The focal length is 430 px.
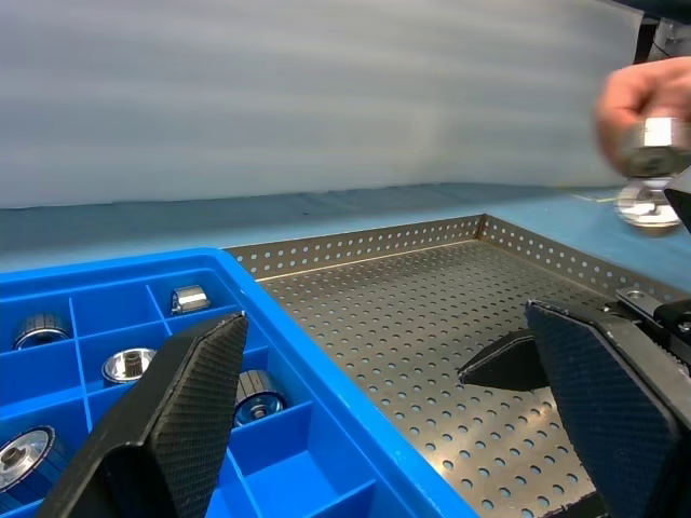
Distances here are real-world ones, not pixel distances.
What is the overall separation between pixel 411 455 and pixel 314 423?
65 mm

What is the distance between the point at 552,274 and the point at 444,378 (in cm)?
28.3

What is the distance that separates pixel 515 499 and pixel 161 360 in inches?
9.14

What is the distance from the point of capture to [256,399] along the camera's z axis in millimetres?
236

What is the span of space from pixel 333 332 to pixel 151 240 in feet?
0.884

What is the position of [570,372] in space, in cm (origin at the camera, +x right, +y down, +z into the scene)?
(4.3, 2.1, 8.1)

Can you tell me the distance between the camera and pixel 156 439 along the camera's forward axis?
6.2cm

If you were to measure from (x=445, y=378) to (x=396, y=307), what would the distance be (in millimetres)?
103

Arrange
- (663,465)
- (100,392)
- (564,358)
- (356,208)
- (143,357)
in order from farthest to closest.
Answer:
(356,208) > (143,357) > (100,392) > (564,358) > (663,465)

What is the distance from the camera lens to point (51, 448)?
0.193 m

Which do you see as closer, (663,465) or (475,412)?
(663,465)

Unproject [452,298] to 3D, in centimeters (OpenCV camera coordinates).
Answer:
(11.1, 3.7, 44.4)

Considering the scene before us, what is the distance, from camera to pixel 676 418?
0.062 m

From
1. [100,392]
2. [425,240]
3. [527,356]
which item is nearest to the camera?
[527,356]

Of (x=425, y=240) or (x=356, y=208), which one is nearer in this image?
(x=425, y=240)

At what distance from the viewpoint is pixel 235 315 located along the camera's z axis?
9.9cm

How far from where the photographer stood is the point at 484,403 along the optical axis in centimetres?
30.2

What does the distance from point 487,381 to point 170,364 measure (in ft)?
0.510

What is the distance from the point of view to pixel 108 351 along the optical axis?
0.266m

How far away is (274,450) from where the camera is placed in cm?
22.5

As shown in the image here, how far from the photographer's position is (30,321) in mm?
274

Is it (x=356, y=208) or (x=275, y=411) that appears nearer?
(x=275, y=411)

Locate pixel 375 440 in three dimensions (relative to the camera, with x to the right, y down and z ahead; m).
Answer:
(0.012, 0.078, 0.186)
